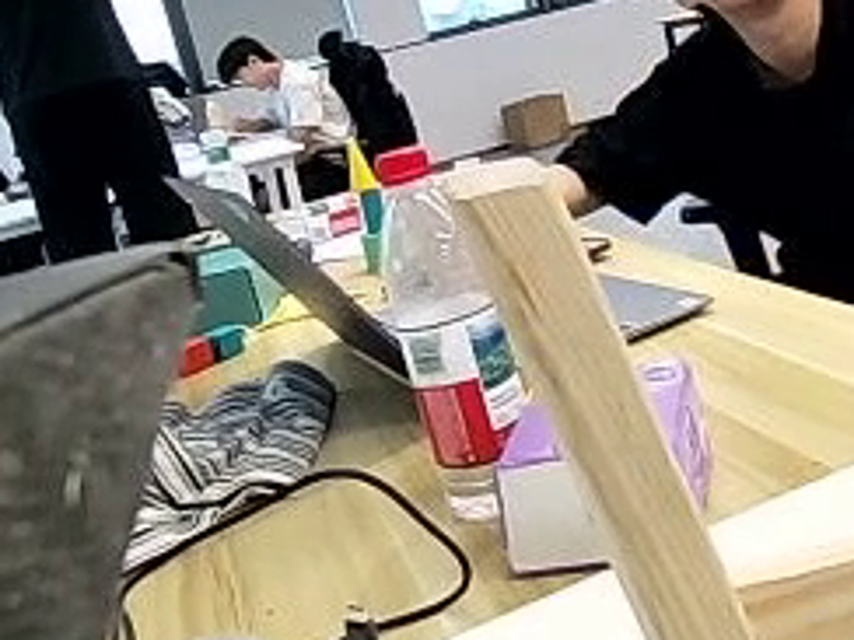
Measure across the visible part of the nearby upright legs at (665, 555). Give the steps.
True size ≈ 1.8 cm
Edges: (618, 576), (712, 536)
Size in pixels = √((712 - 618)² + (576 - 536)²) = 102 px
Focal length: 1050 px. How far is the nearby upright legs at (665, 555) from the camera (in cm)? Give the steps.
Depth = focal length · true size / size in pixels = 1050 · 1.8 / 102 = 18.5 cm
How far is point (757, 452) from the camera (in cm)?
56.2
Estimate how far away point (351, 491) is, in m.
0.608
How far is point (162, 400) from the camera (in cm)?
8.9
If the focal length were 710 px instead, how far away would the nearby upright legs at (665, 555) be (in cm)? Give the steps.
Depth = focal length · true size / size in pixels = 710 · 1.8 / 102 = 12.5 cm
